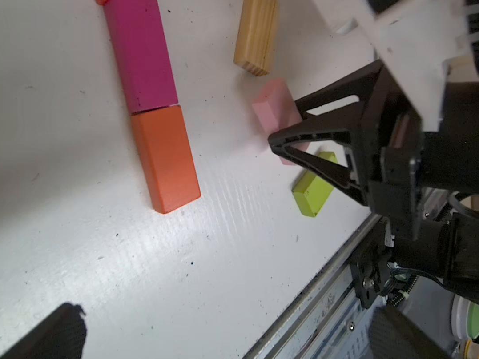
Q: how much do i slide the jaws over and up or down so they're lined up on the wooden block at (160, 136)
Roughly is fine.
A: 4 cm to the left, 1 cm up
Q: What's the depth of the wooden block at (160, 136) in this frame? Roughly is fine.
A: 18 cm
Q: Checking alignment with the green block at (311, 191): does the arm go left or right?
A: right
Q: How far does the green block at (311, 191) lie from the point of view of this shot? Roughly is fine.
A: 27 cm
